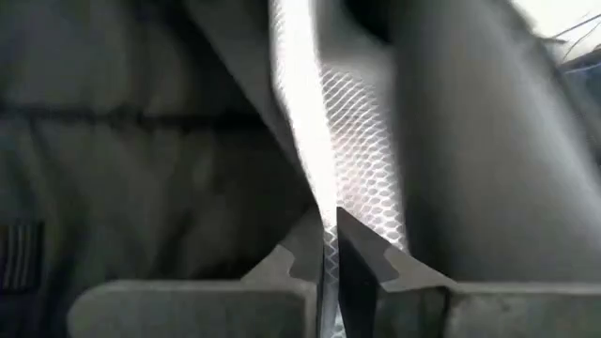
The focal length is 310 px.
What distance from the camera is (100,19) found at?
0.16 metres

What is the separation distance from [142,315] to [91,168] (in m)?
0.14

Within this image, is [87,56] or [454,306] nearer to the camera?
[454,306]

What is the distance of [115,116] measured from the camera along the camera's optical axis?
0.520 ft

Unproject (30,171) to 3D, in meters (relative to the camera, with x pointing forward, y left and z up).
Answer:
(0.135, 0.120, -0.001)

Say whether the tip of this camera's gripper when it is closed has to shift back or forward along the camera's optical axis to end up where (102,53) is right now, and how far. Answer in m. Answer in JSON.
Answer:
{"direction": "forward", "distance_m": 0.048}

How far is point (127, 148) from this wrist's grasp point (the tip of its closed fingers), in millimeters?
116

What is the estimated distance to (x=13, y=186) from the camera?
13.1 centimetres

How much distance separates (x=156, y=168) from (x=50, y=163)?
0.04 meters

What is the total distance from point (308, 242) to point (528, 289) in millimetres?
47

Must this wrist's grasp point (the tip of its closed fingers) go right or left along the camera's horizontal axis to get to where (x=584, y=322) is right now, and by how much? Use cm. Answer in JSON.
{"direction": "right", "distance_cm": 2.2}

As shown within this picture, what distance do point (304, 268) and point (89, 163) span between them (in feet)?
0.45

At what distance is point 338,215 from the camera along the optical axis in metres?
0.09

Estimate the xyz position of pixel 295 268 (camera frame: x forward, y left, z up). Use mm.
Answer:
(62, 1, -21)

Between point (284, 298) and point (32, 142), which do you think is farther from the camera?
point (32, 142)

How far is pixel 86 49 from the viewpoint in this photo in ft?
0.51

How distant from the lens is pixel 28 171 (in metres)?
0.14

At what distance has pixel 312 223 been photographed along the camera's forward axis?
0.286ft

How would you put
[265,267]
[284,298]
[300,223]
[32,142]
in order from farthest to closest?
[32,142] > [300,223] > [265,267] > [284,298]

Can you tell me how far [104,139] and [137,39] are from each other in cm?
5.9

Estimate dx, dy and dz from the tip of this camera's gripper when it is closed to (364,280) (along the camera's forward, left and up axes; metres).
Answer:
(-0.043, -0.004, -0.006)

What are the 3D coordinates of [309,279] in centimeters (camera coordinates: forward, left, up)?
(5.9, -0.2, -2.1)

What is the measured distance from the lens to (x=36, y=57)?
0.472 feet

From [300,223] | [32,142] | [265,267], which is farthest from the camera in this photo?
[32,142]

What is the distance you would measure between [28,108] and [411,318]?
0.583ft

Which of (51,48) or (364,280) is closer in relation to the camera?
(364,280)

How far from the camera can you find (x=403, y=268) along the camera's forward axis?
6.3cm
